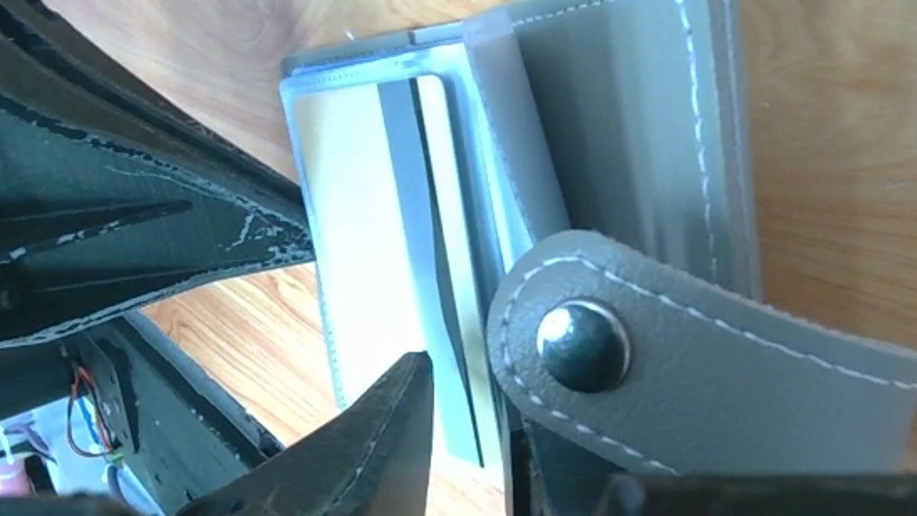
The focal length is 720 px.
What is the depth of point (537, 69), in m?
0.118
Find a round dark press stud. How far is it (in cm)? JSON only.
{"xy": [582, 339], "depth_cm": 8.9}
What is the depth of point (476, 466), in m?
0.158
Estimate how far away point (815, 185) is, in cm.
10.3
